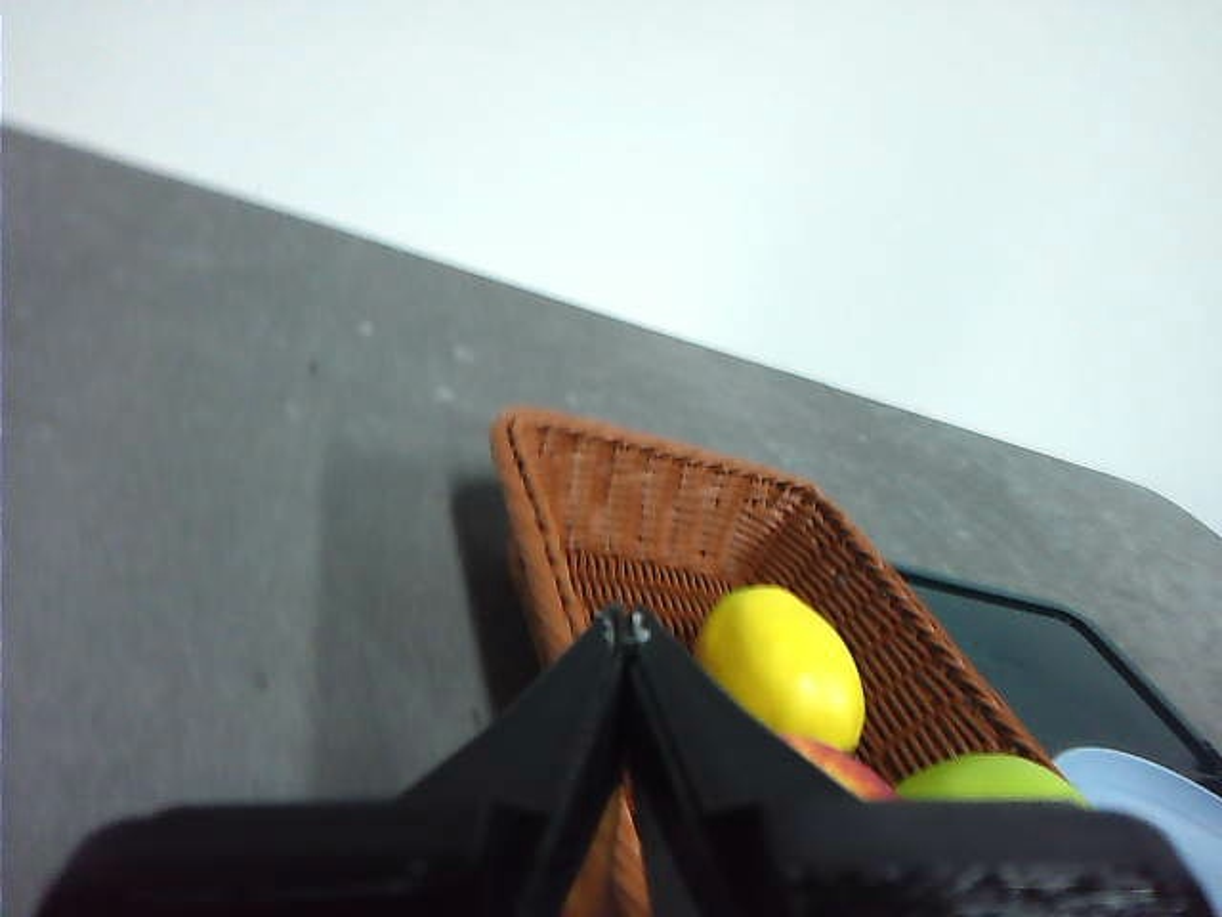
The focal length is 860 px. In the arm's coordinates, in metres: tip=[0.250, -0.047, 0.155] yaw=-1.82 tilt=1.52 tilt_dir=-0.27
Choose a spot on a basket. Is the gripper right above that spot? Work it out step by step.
Basket: pixel (650, 516)
Spot straight below the gripper: below the image
Offset right in the image ~ 0.060 m
Offset up in the image ~ 0.273 m
Image right, in the arm's axes = (cos(yaw), sin(yaw)) = (cos(-1.82), sin(-1.82)) = (-0.247, -0.969)
Image up, in the arm's axes = (-sin(yaw), cos(yaw)) = (0.969, -0.247)
Move = offset right * image right + offset up * image up = 0.060 * (-0.247, -0.969) + 0.273 * (0.969, -0.247) = (0.250, -0.126) m
New position = tip + move = (0.250, -0.047) + (0.250, -0.126) = (0.500, -0.173) m
Length of the move = sqrt(0.250**2 + (-0.126)**2) = 0.280 m
Lined up (within 0.02 m)? 0.280 >= 0.02, so no
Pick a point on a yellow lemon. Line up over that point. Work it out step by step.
Yellow lemon: pixel (776, 661)
Spot straight below the gripper: below the image
Offset right in the image ~ 0.096 m
Offset up in the image ~ 0.146 m
Image right, in the arm's axes = (cos(yaw), sin(yaw)) = (cos(-1.82), sin(-1.82)) = (-0.247, -0.969)
Image up, in the arm's axes = (-sin(yaw), cos(yaw)) = (0.969, -0.247)
Move = offset right * image right + offset up * image up = 0.096 * (-0.247, -0.969) + 0.146 * (0.969, -0.247) = (0.118, -0.129) m
New position = tip + move = (0.250, -0.047) + (0.118, -0.129) = (0.368, -0.176) m
Length of the move = sqrt(0.118**2 + (-0.129)**2) = 0.175 m
Already lined up (within 0.02 m)? 0.175 >= 0.02, so no
